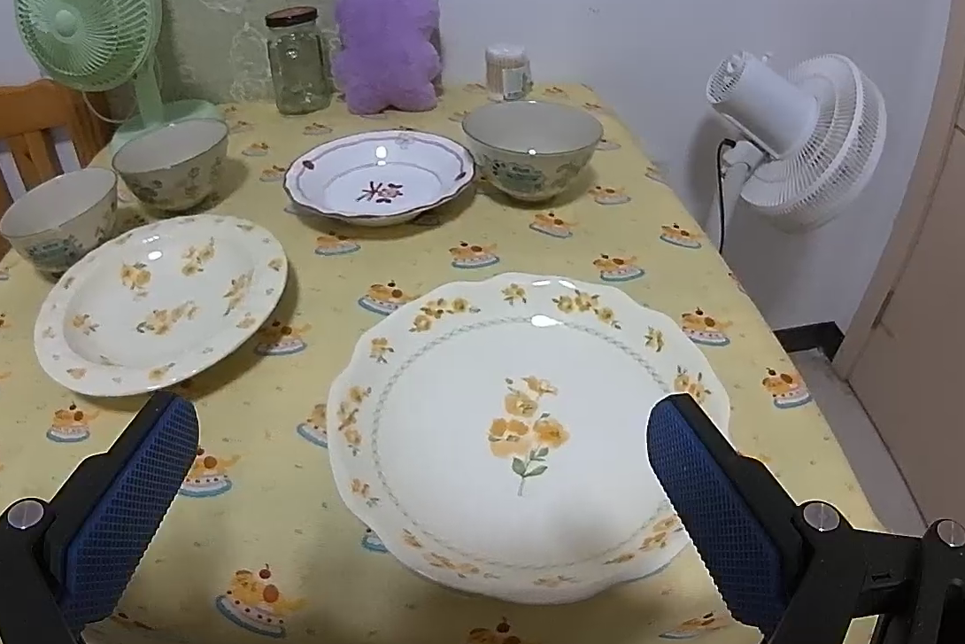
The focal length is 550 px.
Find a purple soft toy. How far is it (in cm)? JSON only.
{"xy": [387, 9], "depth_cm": 65.3}
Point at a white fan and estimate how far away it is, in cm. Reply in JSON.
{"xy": [810, 128], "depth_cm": 61.3}
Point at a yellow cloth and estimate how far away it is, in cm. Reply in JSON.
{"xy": [372, 640], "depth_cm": 19.7}
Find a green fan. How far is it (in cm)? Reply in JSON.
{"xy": [87, 1], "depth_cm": 49.3}
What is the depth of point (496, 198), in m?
0.51
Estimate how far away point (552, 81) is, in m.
0.79
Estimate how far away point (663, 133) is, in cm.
84.7
